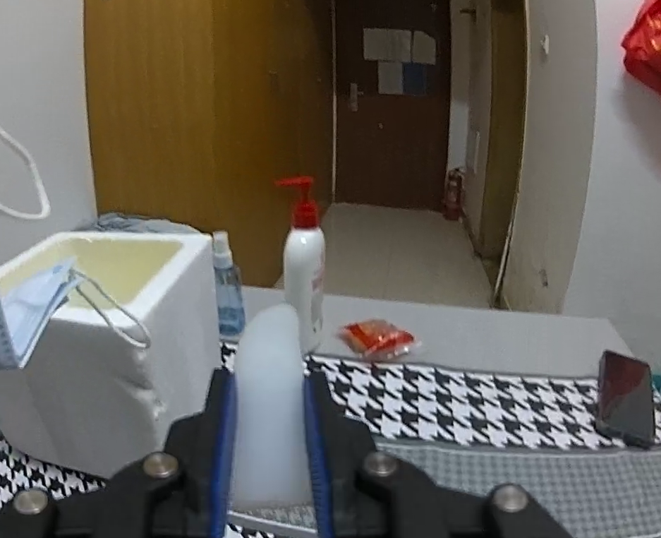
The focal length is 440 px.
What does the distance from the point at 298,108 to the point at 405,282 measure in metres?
1.236

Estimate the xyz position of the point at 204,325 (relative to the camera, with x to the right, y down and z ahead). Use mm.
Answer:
(-108, 49, 359)

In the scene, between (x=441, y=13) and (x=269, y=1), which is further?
(x=441, y=13)

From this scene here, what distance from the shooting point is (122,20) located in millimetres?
1315

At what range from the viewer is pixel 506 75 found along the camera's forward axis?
2416 mm

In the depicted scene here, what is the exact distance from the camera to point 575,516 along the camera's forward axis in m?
0.278

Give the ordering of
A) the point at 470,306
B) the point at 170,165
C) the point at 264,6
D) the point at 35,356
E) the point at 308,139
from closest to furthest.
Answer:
the point at 35,356, the point at 170,165, the point at 264,6, the point at 470,306, the point at 308,139

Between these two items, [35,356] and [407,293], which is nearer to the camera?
[35,356]

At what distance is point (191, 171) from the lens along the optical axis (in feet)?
4.995

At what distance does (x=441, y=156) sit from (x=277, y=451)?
12.996 feet

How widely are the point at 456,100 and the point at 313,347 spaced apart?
3636mm

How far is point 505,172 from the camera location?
266.1 centimetres

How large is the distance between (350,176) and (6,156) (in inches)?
125.16

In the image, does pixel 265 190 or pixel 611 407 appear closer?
pixel 611 407

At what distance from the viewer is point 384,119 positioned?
12.261 feet

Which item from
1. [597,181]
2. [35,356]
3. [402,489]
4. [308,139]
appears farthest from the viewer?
[308,139]

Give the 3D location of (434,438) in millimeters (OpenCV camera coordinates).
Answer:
(101, 156, 375)

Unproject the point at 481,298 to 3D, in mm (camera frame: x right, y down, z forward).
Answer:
(863, 163, 2353)

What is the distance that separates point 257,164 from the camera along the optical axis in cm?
193.0

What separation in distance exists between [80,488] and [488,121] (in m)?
2.954

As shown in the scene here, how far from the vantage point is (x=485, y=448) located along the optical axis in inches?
14.26

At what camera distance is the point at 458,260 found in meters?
2.879

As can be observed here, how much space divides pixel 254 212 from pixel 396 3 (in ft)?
8.735
